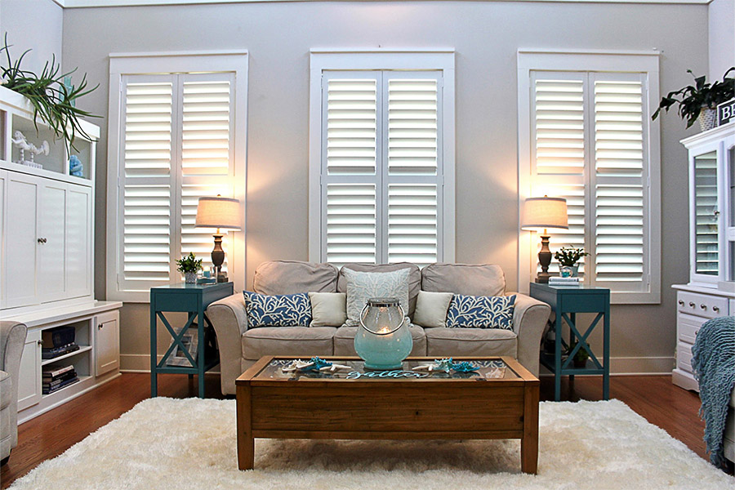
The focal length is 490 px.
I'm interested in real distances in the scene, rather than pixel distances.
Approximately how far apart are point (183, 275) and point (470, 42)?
10.3 feet

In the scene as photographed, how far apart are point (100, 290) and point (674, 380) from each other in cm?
476

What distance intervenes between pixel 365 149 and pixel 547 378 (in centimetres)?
239

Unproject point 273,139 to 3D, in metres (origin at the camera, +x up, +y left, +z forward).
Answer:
(0.90, 0.81, 4.17)

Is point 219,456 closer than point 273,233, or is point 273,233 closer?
point 219,456

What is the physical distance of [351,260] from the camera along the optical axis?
411 cm

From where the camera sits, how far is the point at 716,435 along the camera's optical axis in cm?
220

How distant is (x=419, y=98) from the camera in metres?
4.11

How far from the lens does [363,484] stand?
2047mm

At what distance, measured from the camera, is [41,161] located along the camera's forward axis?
3.72 m

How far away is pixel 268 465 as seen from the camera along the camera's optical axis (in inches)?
88.0

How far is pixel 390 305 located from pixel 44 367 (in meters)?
2.58

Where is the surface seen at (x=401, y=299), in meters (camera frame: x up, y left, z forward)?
(-0.40, -0.25, 3.57)

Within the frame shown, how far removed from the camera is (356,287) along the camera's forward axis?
3598 mm

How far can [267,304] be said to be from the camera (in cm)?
350

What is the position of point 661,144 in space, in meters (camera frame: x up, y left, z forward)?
(0.85, -2.48, 4.11)

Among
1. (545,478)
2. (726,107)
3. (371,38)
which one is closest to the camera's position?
(545,478)

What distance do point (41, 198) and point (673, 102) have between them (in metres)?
4.80

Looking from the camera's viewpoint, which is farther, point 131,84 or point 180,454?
point 131,84

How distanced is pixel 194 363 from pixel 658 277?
3.75 meters

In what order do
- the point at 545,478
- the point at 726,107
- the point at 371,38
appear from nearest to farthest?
the point at 545,478 → the point at 726,107 → the point at 371,38

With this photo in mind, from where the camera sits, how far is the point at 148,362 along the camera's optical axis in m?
4.17
